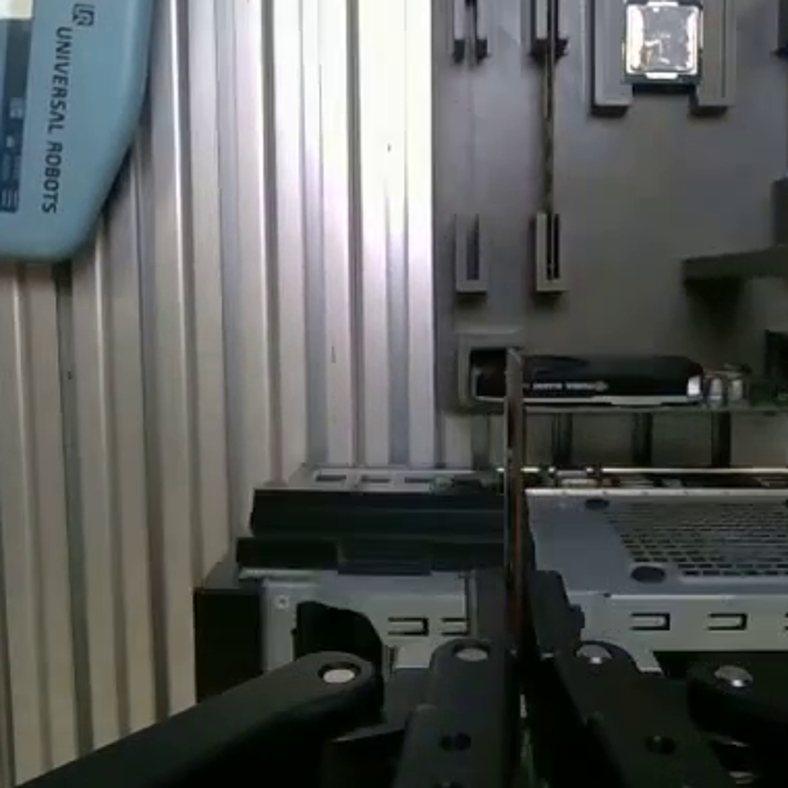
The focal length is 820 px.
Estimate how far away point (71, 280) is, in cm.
39.0
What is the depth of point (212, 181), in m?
0.384
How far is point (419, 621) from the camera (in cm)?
22.9
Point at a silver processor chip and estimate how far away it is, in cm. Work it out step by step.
Position in the image: (664, 30)
Opposite edges: (662, 1), (662, 81)
Size in pixels = 81 - 1 = 80 px
Physical size ~ 3.6 cm
Distance = focal length * physical size / size in pixels = 820 * 3.6 / 80 = 36.9 cm
